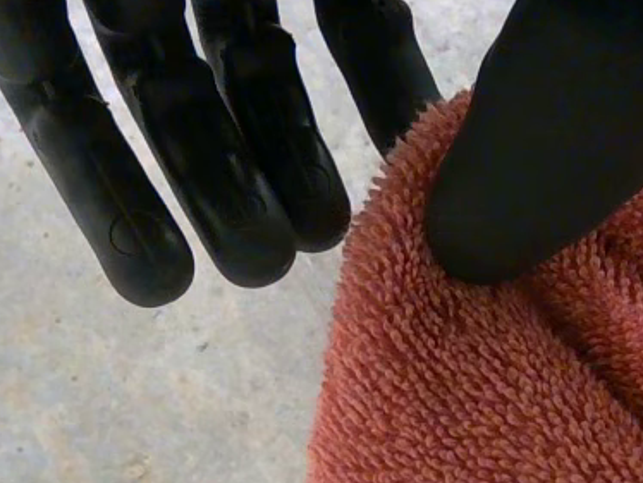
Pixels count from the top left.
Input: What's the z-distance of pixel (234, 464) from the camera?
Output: Roughly 670 mm.
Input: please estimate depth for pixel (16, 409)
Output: I'd say 654 mm.
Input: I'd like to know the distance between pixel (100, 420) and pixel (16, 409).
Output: Around 81 mm.
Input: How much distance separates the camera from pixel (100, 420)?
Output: That's 663 mm.
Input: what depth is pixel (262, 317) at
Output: 721 mm, roughly.
